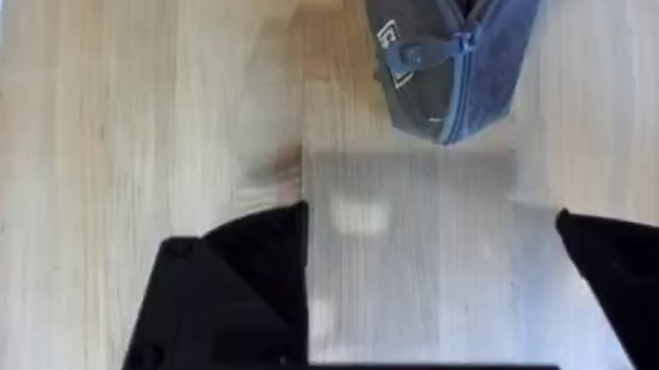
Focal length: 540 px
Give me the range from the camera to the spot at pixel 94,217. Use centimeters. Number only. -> 39.0
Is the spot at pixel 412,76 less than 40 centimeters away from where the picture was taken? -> yes
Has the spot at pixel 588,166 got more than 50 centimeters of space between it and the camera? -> no
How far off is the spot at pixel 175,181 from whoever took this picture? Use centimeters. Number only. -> 38.4
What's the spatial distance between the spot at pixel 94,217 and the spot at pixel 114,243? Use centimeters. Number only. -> 2.5
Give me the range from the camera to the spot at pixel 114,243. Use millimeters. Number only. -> 388
